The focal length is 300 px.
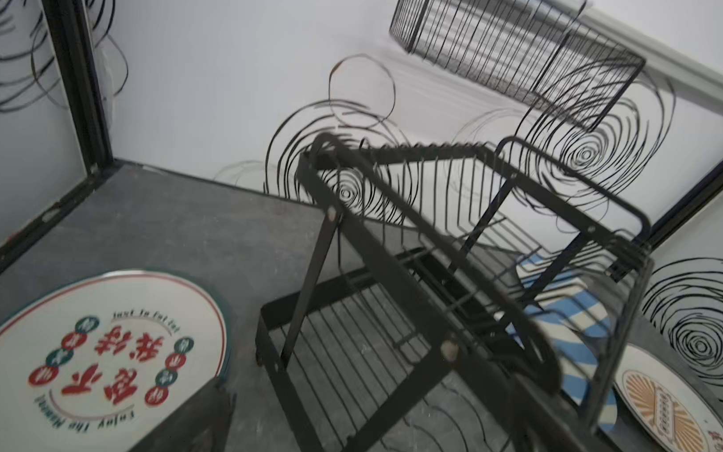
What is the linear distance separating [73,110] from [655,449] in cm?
96.8

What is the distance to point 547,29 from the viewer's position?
0.434 m

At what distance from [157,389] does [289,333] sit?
144 millimetres

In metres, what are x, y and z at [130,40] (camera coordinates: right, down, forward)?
(-0.351, -0.266, 0.455)

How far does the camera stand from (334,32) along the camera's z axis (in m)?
0.449

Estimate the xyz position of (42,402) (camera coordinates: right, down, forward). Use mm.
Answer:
(-274, 142, 267)

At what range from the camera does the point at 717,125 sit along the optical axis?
56.3cm

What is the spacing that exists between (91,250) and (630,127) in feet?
3.006

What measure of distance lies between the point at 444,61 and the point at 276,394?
483mm

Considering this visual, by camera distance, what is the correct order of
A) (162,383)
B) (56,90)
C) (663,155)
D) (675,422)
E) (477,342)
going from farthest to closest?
(663,155) → (675,422) → (56,90) → (162,383) → (477,342)

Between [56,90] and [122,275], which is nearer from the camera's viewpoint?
[122,275]

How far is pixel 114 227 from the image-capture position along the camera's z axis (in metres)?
0.423

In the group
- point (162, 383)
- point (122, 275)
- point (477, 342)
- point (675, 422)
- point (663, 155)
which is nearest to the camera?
point (477, 342)

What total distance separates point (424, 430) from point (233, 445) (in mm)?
204

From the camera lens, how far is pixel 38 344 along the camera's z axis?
29.5 centimetres

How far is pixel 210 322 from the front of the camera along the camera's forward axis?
0.350 meters

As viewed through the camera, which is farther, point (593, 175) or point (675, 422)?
point (593, 175)

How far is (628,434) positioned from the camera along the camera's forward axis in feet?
1.388

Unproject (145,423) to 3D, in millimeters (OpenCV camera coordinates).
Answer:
(-193, 165, 277)

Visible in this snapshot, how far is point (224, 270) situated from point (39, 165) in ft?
0.919

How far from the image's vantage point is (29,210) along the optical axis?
406 mm

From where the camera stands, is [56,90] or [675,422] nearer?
[56,90]

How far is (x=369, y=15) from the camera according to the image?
0.435 metres
